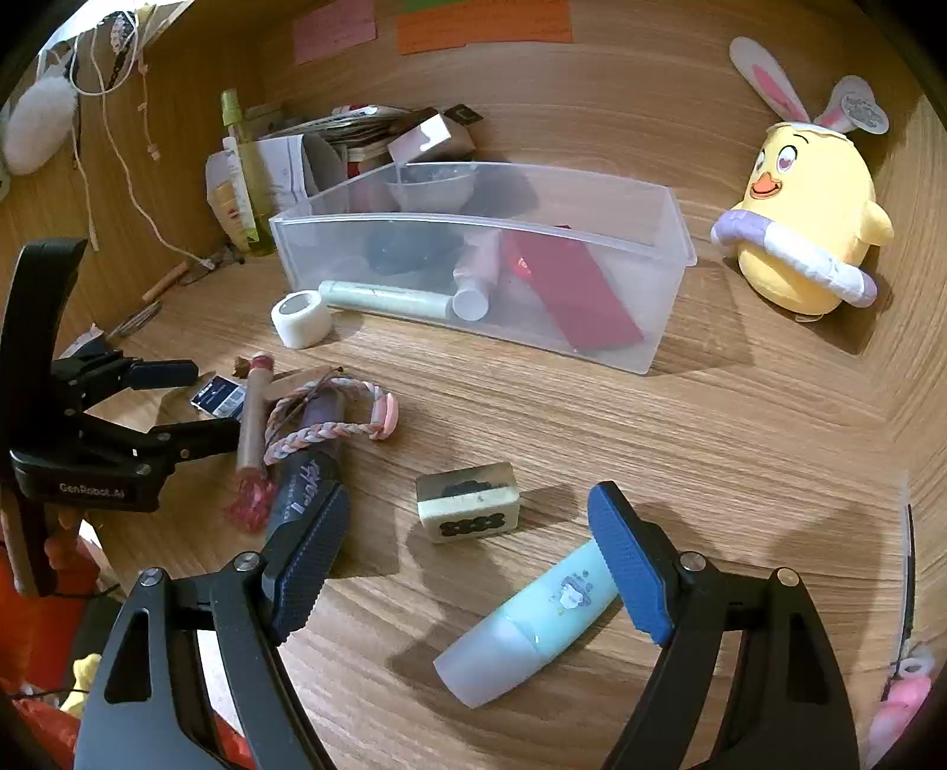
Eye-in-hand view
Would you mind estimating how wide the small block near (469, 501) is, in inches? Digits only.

1.3

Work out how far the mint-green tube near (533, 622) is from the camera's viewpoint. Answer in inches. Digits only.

3.7

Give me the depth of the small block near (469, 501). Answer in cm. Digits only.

11.6

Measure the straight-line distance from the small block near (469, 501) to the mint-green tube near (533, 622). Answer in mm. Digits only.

45

